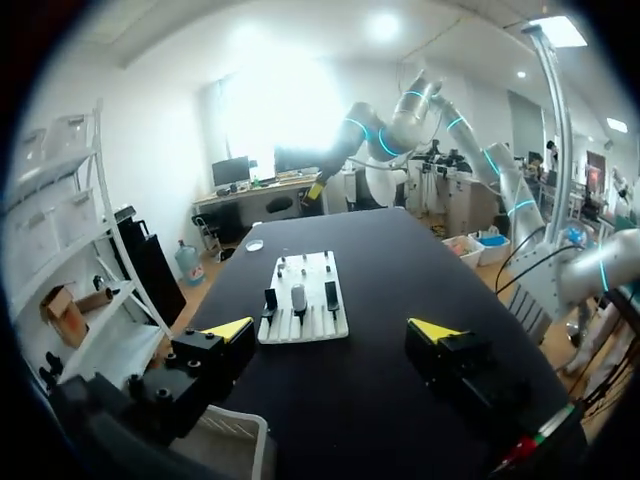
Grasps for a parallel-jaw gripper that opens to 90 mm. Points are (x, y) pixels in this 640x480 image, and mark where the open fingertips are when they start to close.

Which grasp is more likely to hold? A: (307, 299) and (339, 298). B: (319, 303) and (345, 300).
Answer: B

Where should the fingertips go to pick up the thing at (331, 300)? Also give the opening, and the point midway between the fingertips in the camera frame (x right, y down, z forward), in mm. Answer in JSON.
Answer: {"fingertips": [[322, 307], [343, 304]], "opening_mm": 41, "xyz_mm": [6, 115, 383]}

